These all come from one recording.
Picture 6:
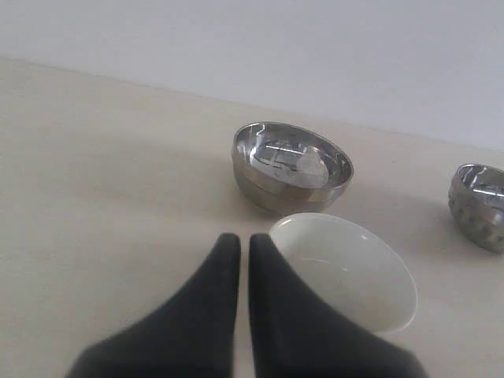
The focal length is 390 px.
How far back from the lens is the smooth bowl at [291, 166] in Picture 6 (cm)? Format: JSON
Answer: {"value_cm": 45.7}
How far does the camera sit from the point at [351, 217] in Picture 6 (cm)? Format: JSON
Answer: {"value_cm": 46.1}
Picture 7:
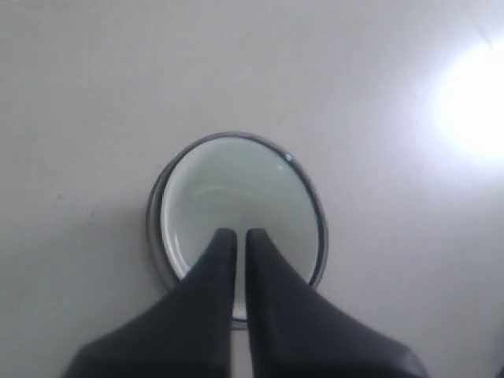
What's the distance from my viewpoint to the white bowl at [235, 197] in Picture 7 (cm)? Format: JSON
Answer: {"value_cm": 35.0}
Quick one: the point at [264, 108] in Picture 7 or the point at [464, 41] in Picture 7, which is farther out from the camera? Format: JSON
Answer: {"value": "point at [464, 41] in Picture 7"}
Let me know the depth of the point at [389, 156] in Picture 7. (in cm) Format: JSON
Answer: {"value_cm": 49.0}
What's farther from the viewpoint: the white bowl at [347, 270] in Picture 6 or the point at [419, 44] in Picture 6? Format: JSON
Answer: {"value": "point at [419, 44] in Picture 6"}
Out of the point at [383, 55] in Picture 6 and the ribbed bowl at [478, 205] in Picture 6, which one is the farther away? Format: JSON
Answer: {"value": "point at [383, 55] in Picture 6"}
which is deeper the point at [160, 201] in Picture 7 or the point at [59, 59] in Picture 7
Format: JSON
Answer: {"value": "point at [59, 59] in Picture 7"}
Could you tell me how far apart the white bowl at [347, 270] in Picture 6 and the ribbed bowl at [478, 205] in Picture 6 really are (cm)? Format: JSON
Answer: {"value_cm": 18.6}
